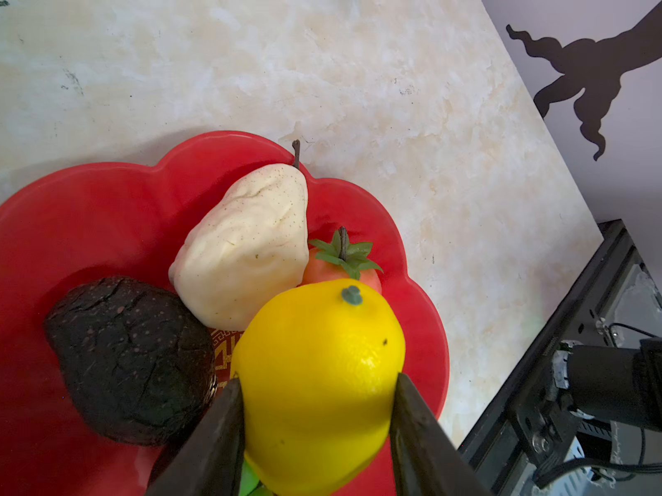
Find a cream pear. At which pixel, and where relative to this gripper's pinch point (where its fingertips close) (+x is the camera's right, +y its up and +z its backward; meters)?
[251,244], offset (-0.031, 0.049, -0.031)

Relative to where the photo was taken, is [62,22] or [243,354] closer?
[243,354]

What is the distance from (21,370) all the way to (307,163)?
0.664 feet

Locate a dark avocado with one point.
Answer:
(125, 356)

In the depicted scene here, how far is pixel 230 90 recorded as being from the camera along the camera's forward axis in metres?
0.212

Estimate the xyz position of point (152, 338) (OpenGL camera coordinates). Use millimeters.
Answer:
(-76, -36, -114)

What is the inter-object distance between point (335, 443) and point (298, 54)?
28.0 centimetres

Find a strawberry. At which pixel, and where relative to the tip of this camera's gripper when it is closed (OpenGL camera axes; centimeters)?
[341,267], offset (1.2, 3.7, -6.5)

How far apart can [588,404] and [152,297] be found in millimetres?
385

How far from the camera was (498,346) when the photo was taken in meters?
0.298

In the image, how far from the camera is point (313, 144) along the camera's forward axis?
0.784 ft

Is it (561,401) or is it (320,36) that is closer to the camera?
(320,36)

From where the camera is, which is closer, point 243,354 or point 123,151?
point 243,354

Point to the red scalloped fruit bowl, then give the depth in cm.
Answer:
(62,224), 11.6 cm

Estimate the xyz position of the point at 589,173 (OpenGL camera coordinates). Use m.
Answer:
(0.432, 0.118, -0.493)

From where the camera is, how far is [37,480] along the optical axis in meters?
0.114

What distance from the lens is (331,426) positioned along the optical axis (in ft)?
0.266

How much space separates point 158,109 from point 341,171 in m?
0.147

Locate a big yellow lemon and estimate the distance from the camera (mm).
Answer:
(320, 365), 80 mm

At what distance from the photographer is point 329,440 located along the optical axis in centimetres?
8.2

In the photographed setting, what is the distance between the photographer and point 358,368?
0.081 metres

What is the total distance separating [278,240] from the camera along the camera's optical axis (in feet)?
0.445
